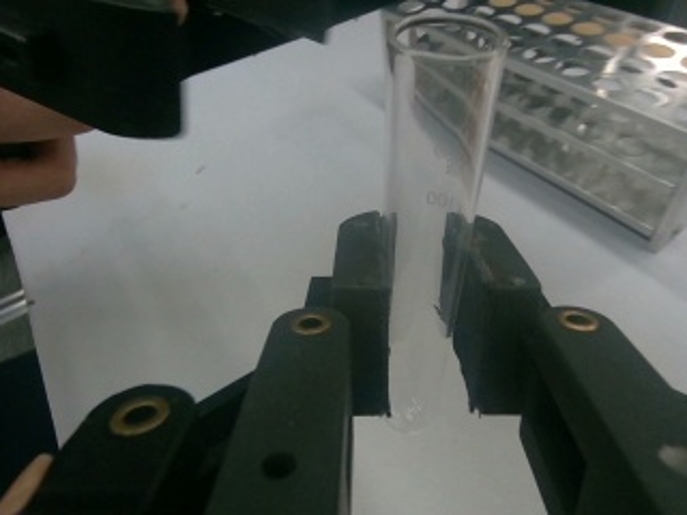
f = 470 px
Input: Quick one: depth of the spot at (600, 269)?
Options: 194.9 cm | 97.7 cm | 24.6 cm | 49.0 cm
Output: 24.6 cm
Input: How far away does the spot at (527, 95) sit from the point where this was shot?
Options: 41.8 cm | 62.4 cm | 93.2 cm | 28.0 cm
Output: 28.0 cm
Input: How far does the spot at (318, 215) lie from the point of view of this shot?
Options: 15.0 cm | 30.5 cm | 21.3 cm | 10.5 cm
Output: 30.5 cm
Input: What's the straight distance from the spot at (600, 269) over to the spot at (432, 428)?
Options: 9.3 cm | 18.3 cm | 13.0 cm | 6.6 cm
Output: 13.0 cm
